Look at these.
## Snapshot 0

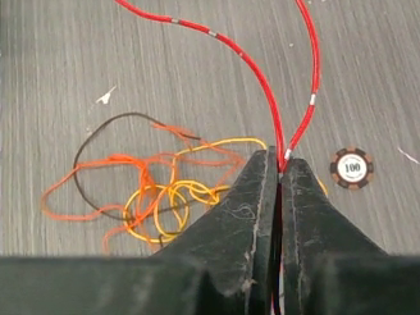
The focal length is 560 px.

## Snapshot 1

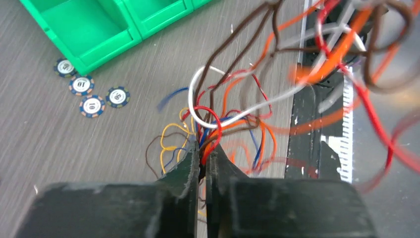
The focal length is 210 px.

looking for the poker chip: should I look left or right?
Left.
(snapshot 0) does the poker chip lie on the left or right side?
Right.
